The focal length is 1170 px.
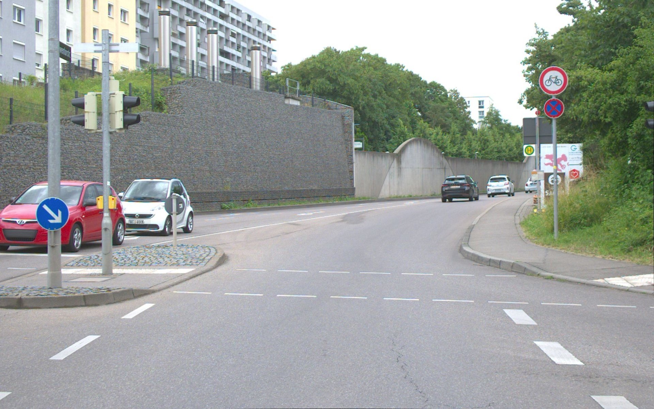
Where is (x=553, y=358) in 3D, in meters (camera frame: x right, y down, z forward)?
(2.04, 1.40, 10.45)

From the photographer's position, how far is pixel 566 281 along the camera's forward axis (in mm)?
18354

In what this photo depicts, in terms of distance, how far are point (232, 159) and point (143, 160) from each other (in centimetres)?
980

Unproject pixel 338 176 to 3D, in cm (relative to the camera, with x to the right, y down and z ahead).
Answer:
(86, -150, 7205)

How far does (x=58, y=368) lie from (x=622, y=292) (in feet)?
32.0

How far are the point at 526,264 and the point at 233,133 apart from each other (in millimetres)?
38431

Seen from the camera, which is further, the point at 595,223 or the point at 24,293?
the point at 595,223

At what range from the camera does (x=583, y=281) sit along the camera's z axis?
18293 mm

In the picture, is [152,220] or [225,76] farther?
[225,76]

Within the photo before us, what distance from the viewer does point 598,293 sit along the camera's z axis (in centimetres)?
1671

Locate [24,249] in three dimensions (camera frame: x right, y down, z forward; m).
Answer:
(-6.09, 0.99, 23.64)

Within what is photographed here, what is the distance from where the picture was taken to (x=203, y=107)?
179 feet

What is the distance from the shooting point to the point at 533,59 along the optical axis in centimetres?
4577

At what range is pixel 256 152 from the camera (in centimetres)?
5998

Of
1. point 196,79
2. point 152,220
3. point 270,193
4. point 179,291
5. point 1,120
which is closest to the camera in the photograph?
point 179,291

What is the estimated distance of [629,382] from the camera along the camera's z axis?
9245mm

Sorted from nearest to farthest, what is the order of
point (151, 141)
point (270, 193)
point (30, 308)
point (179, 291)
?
1. point (30, 308)
2. point (179, 291)
3. point (151, 141)
4. point (270, 193)

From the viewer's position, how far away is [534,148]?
40.9m

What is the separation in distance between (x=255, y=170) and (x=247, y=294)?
146ft

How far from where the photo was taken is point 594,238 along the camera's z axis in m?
23.5

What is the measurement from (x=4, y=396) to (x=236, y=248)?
16.2 meters

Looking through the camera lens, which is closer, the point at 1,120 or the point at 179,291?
the point at 179,291

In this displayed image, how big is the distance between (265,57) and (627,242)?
4951 centimetres
